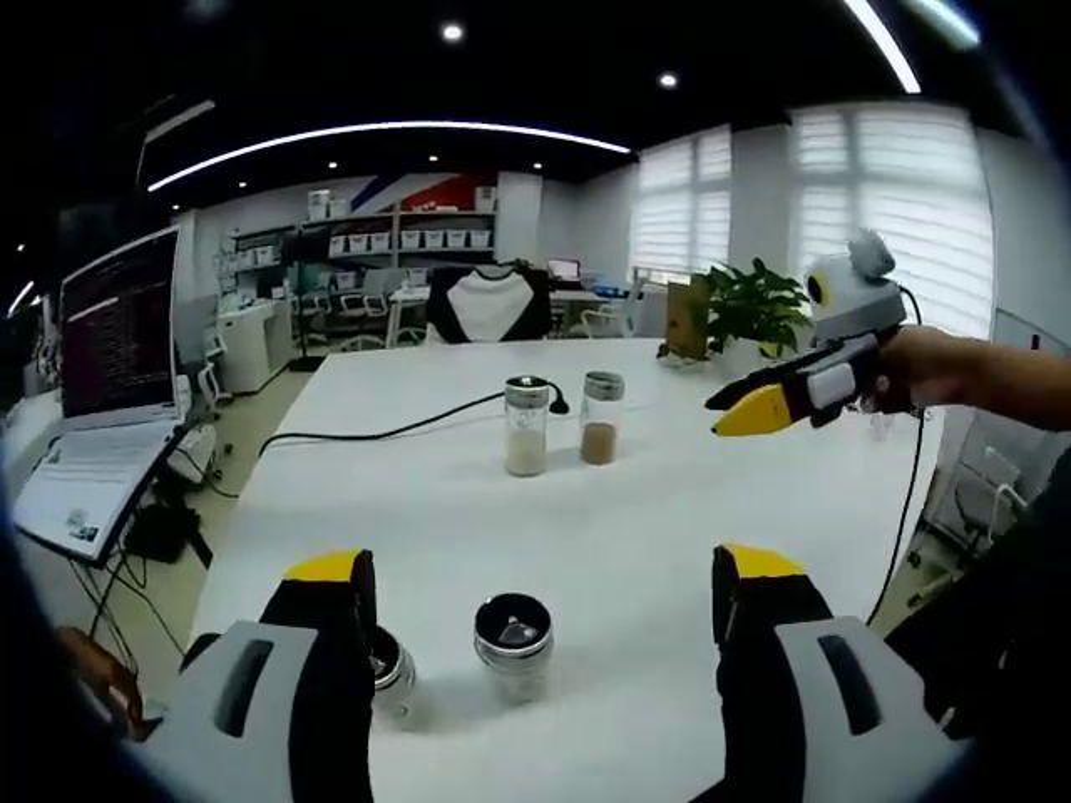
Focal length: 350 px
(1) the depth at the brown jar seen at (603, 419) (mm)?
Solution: 472 mm
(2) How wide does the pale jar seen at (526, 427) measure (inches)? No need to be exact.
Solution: 2 in
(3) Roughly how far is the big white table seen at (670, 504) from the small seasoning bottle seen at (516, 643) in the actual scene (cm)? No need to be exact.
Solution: 31 cm
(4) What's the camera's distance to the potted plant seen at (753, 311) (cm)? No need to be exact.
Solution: 85 cm
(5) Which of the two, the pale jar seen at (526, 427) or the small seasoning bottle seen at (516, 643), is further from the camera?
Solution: the pale jar
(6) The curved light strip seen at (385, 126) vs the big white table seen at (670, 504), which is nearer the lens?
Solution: the big white table
